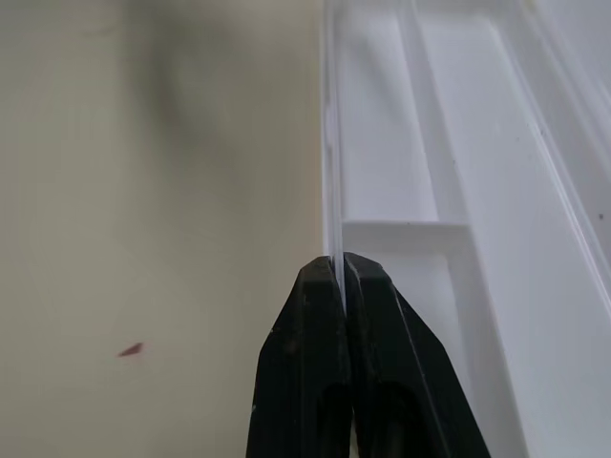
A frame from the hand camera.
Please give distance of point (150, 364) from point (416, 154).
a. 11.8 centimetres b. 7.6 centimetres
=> a.
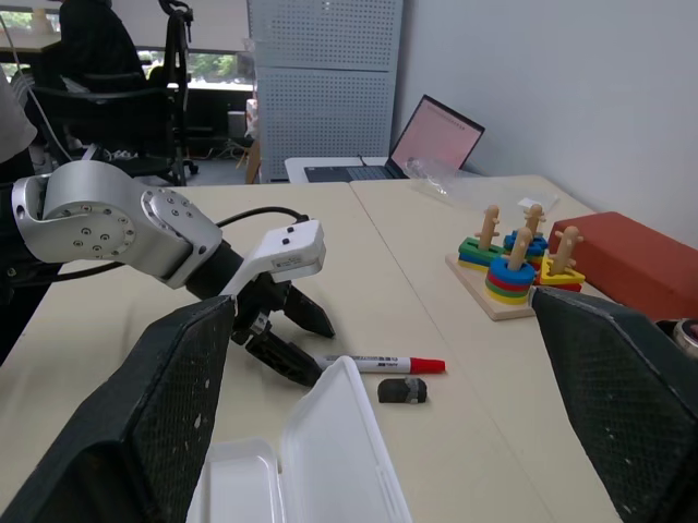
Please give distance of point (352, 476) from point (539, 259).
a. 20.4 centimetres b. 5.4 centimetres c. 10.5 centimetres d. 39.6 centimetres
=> d.
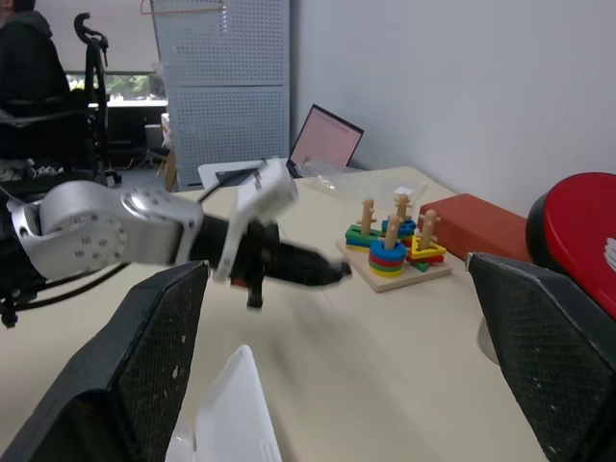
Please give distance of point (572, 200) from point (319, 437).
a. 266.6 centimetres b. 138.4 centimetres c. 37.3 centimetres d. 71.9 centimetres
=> c.
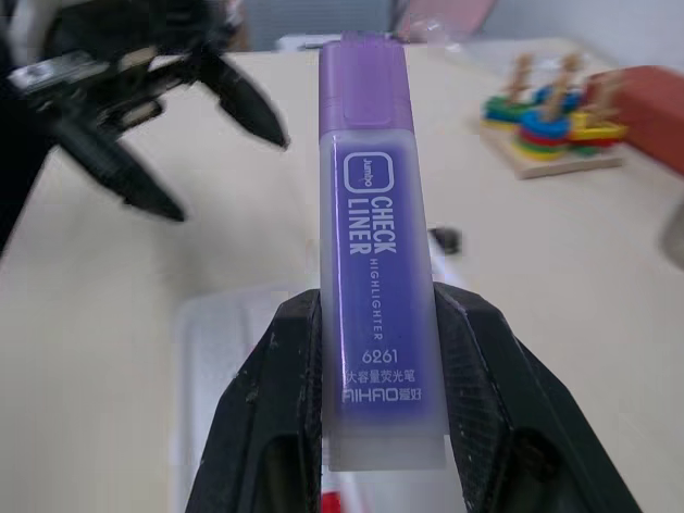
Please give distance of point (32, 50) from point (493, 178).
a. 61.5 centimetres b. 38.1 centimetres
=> b.
